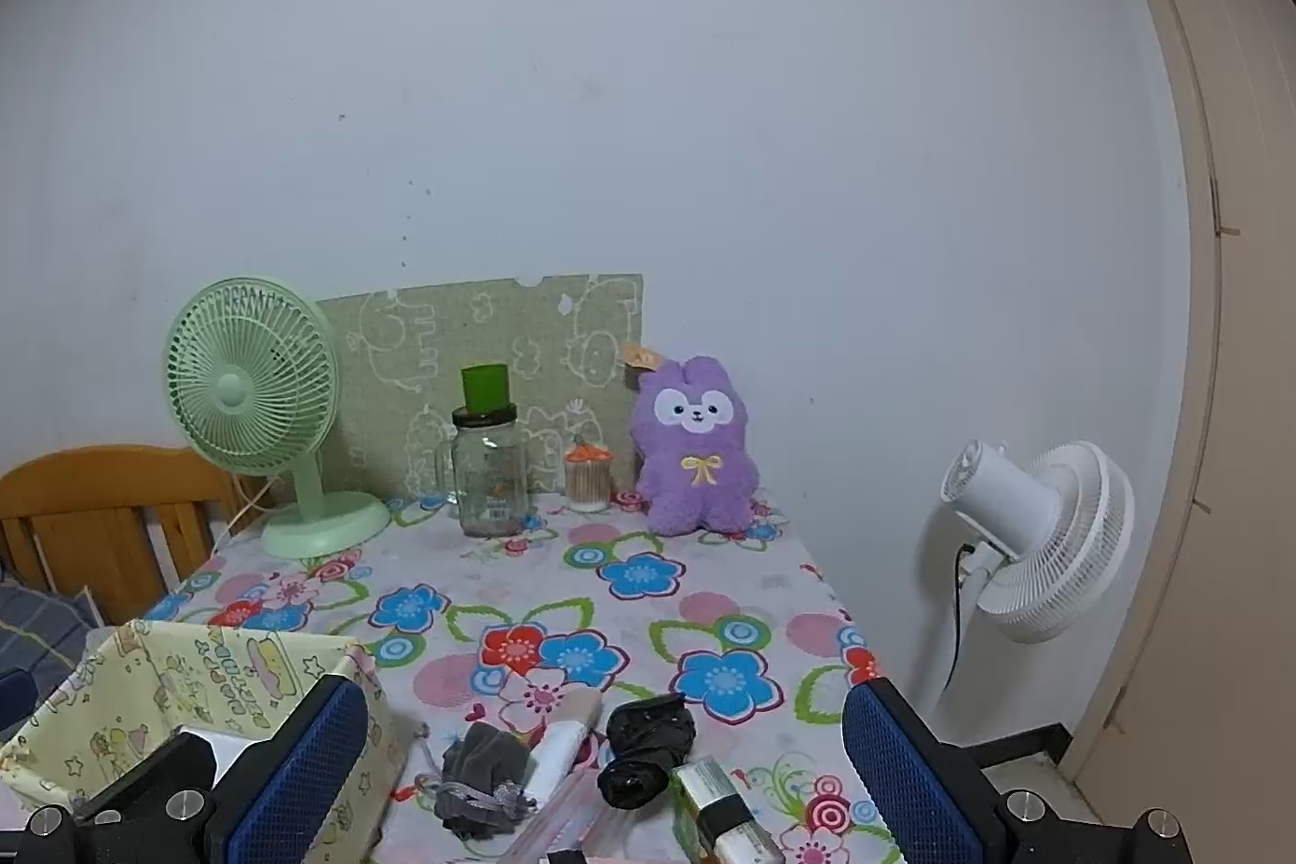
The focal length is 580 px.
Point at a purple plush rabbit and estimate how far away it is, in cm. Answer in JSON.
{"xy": [699, 478], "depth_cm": 61.2}
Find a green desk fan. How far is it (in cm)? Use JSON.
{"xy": [248, 351], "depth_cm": 46.8}
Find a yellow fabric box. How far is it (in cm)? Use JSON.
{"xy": [155, 679], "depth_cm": 29.6}
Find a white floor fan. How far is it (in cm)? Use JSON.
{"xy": [1056, 520], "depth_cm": 56.4}
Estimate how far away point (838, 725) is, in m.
0.343
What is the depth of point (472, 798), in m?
0.263
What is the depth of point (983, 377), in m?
0.700
